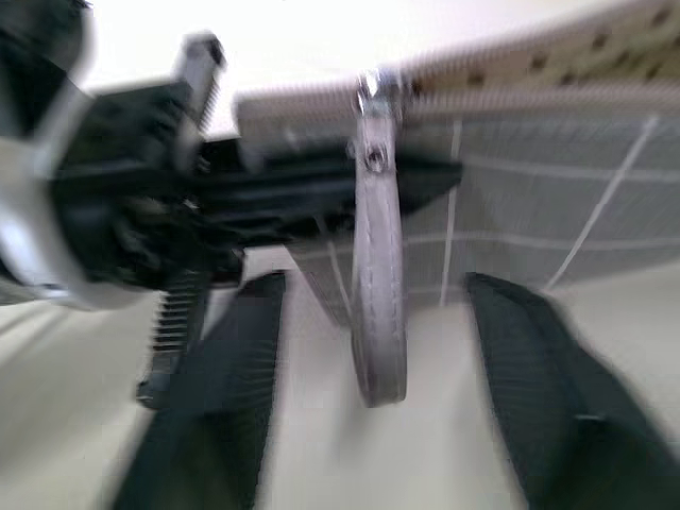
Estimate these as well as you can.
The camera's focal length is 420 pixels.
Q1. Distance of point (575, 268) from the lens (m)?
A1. 0.17

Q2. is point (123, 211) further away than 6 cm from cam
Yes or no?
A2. Yes

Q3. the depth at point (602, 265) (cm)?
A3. 17

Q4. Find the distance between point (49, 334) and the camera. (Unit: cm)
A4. 21

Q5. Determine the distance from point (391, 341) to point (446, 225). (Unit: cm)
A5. 7

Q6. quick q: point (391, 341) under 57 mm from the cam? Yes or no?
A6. No

